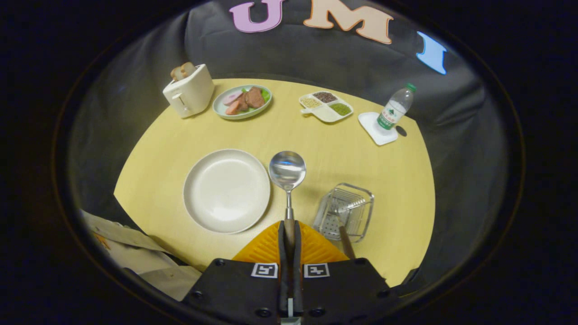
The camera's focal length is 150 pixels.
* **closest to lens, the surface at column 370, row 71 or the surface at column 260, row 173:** the surface at column 260, row 173
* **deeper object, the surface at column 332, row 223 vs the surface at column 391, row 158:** the surface at column 391, row 158
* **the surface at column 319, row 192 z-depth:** 0.324 m
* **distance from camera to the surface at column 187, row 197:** 0.280 m
